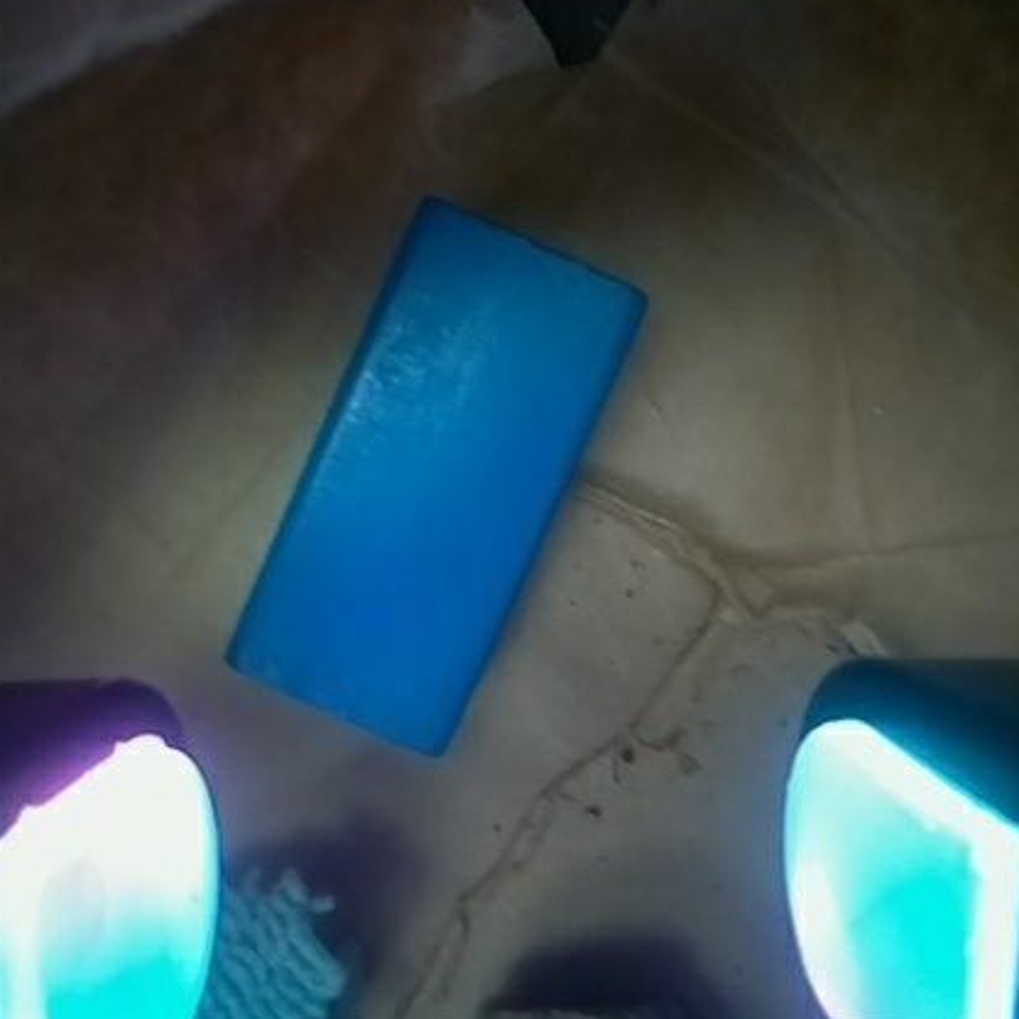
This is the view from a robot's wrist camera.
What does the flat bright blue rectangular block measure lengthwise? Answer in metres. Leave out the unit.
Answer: 0.061
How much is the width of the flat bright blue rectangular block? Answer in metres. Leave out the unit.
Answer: 0.029
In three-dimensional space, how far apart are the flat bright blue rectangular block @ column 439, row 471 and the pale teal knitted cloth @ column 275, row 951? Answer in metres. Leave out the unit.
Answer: 0.068
